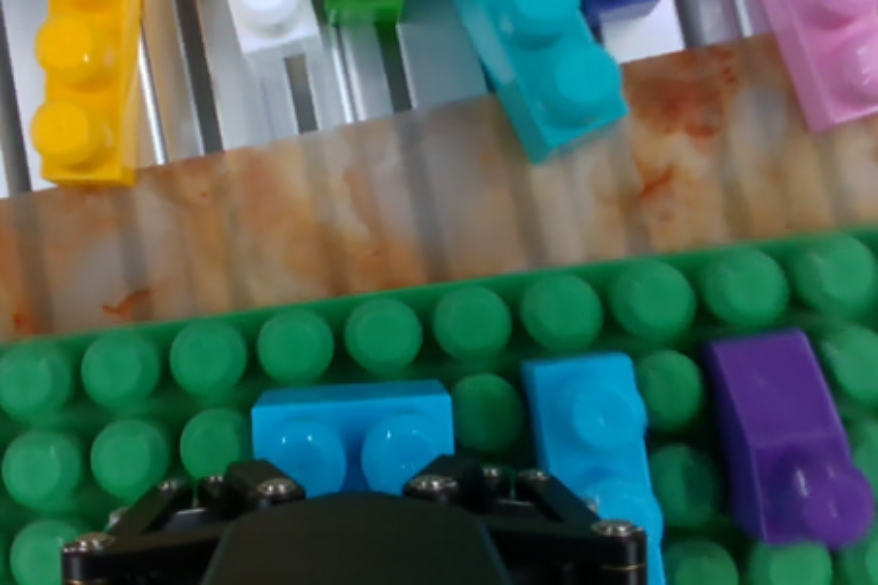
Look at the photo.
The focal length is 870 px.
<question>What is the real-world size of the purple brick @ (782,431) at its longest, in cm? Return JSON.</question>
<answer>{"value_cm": 6.2}</answer>
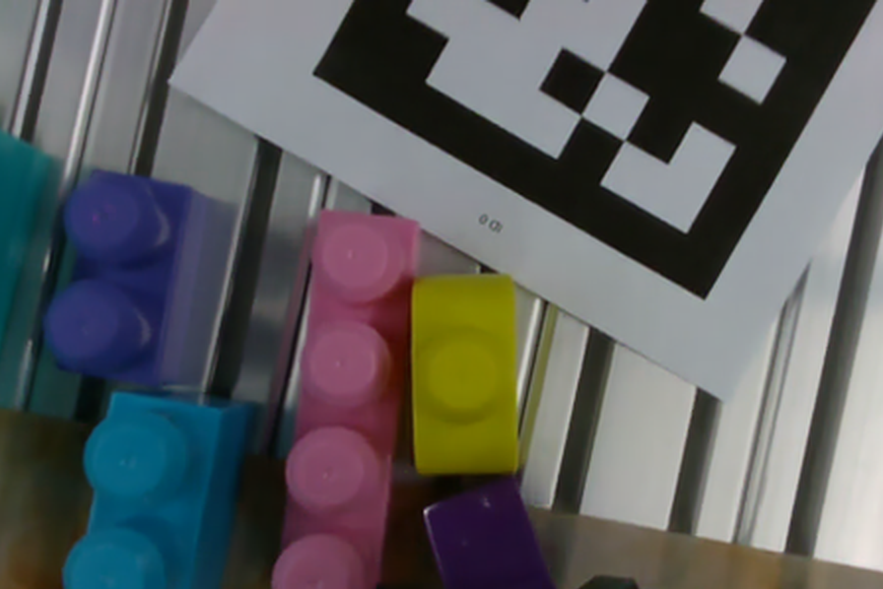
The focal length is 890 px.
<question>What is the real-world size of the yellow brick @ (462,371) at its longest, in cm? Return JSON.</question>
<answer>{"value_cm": 6.0}</answer>
